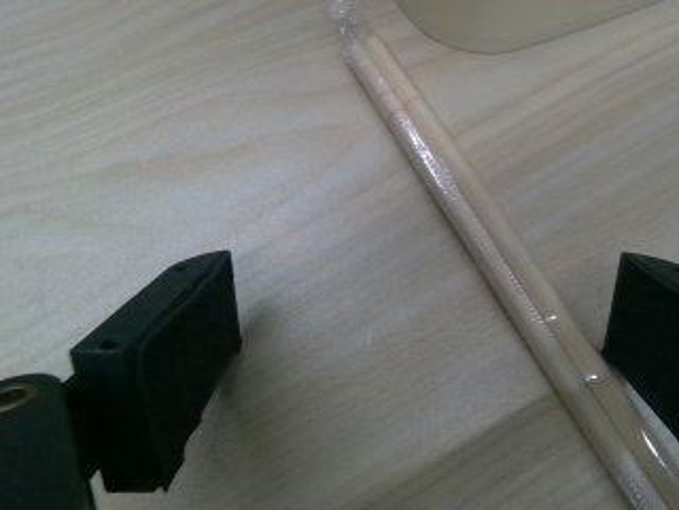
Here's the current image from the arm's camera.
- What's the depth to the surface at x=79, y=290 in mm? Leave out the unit.
= 114
- Determine the distance from the surface at x=469, y=260 to the chopsticks at x=484, y=232. (Unit: mm) Leave out the unit.
= 8
- Which is nearer in depth, the surface at x=105, y=32 or the surface at x=660, y=404?
= surface at x=660, y=404
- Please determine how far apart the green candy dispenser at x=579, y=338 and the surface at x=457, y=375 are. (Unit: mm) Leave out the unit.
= no green candy dispenser in this image
